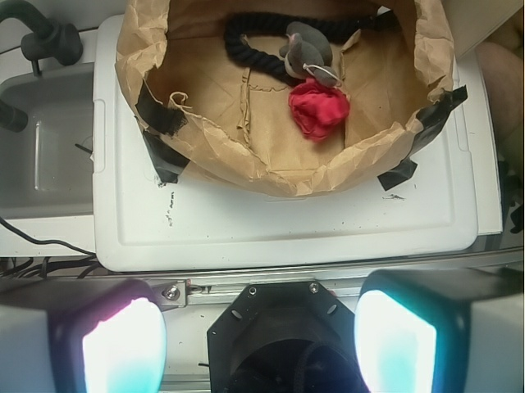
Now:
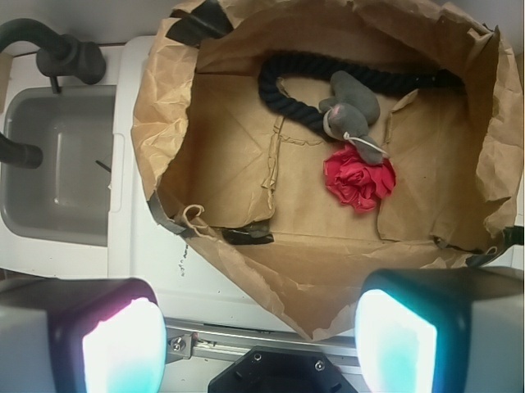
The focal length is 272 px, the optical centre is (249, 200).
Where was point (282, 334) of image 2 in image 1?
[274, 268]
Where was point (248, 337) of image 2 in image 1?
[241, 275]
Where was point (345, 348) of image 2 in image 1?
[337, 270]
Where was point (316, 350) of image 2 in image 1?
[308, 277]
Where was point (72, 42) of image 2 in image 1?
[54, 24]
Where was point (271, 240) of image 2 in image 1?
hidden
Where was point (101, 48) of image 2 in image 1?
[79, 33]
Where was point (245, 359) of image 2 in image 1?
[241, 295]
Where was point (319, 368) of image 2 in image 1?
[314, 290]
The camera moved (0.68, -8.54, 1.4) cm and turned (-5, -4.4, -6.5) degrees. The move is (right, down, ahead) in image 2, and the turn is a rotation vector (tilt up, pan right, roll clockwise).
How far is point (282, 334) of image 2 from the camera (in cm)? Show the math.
Match in image 1: (274, 268)
Lens distortion: small
With the camera's turn undone = (274, 268) rotated by (5, 4.4, 6.5) degrees = (288, 247)
Shift in y = 247 − 334 = -87 px
Pixels from centre = 247 − 200 = 47 px
Depth = (focal length × move down − pixels from centre × move ahead) / shift = (272 × (-8.54) − 47 × 1.4) / (-87) = (-2322.88 − 65.8) / (-87) = -2388.68 / (-87) = 27.5 cm
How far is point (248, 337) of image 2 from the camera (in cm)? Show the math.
Match in image 1: (241, 275)
Lens distortion: small
With the camera's turn undone = (241, 275) rotated by (5, 4.4, 6.5) degrees = (255, 250)
Shift in y = 250 − 337 = -87 px
Pixels from centre = 250 − 200 = 50 px
Depth = (focal length × move down − pixels from centre × move ahead) / shift = (272 × (-8.54) − 50 × 1.4) / (-87) = (-2322.88 − 70) / (-87) = -2392.88 / (-87) = 27.5 cm
